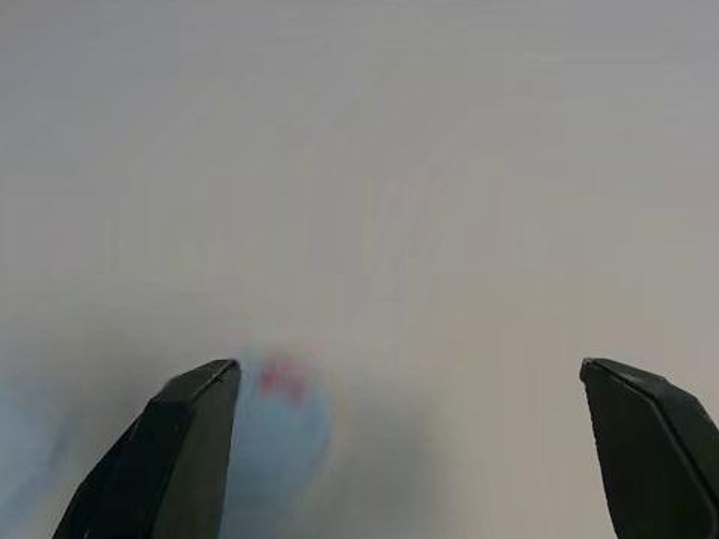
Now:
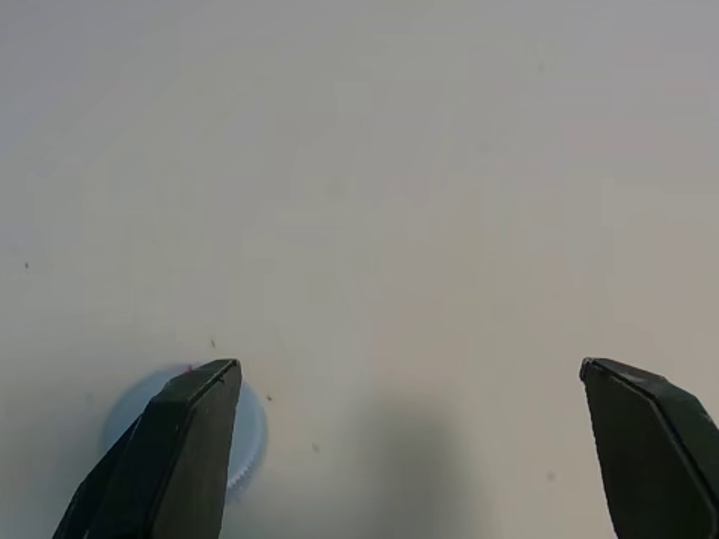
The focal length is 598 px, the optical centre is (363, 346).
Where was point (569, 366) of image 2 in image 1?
hidden
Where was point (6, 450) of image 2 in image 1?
[118, 388]
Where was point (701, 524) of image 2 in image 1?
on the gripper
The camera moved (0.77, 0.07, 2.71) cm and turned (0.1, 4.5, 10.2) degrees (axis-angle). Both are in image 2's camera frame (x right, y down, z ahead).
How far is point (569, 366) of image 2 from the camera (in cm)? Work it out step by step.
Same point in image 1: hidden, so can't triangulate
Depth ≈ 18.4 cm
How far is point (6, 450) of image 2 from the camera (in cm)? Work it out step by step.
Same point in image 1: (118, 388)
Lens distortion: small
Corrected for the turn = (118, 388) rotated by (-0.1, -4.5, -10.2) degrees = (73, 439)
Parallax in x = 73 - 6 = 67 px
Pixels from centre = 73 - 363 = -290 px
Depth = (focal length × move right - pixels from centre × move ahead) / parallax = (598 × 0.77 - (-290) × 2.71) / 67 = (460.46 - (-785.9)) / 67 = 1246.36 / 67 = 18.6 cm
